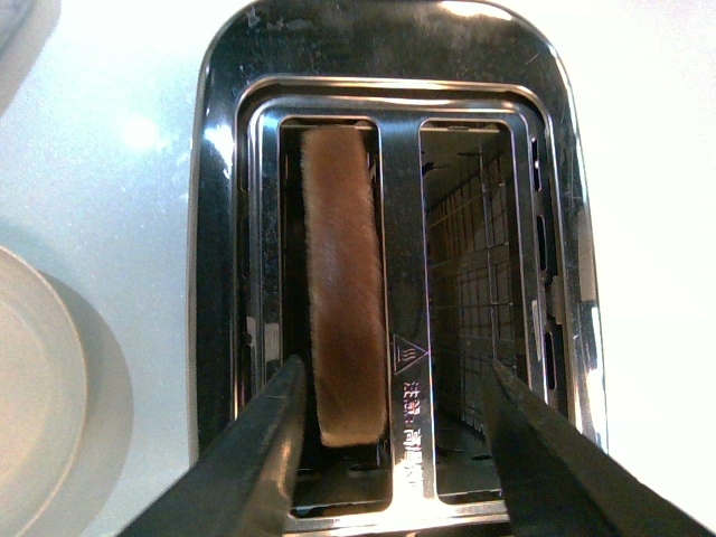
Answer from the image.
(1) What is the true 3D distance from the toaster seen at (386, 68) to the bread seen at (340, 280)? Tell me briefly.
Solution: Close to 8.3 cm.
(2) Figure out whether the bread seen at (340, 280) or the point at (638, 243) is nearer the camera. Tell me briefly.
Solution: It's the bread seen at (340, 280).
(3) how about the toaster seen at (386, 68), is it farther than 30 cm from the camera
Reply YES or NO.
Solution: NO
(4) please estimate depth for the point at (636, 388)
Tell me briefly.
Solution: Estimated at 37.2 cm.
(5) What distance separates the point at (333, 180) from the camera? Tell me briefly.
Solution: Approximately 16.1 cm.
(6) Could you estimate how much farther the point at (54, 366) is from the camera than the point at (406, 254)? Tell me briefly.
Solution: The gap is 14.1 cm.
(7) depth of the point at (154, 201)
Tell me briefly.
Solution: It's roughly 33.7 cm from the lens.
